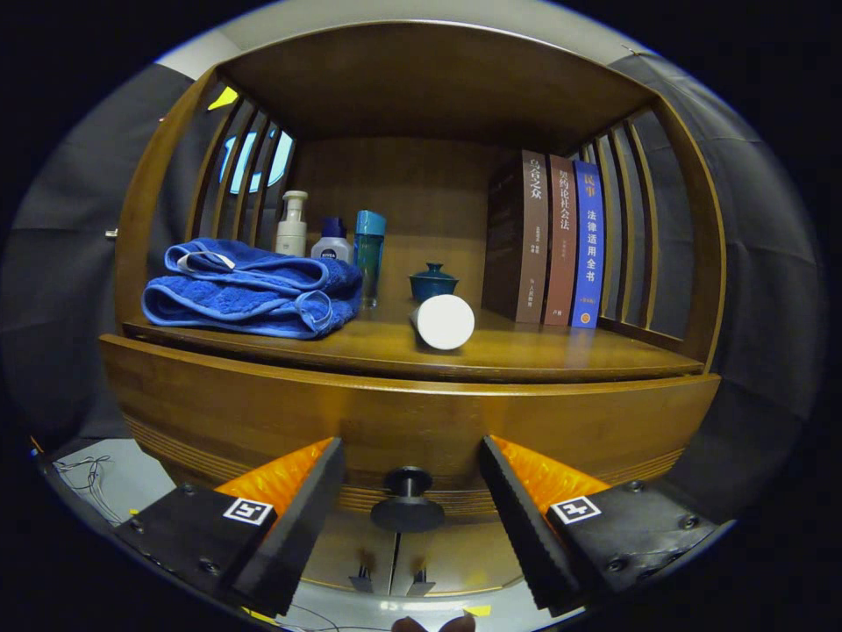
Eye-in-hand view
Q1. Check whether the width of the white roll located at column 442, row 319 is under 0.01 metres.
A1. no

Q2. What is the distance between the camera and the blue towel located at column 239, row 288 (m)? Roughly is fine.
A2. Around 0.18 metres.

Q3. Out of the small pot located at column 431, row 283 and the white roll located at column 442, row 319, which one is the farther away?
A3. It would be the small pot.

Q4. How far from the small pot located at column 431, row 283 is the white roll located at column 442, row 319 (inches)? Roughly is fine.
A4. About 8 inches.

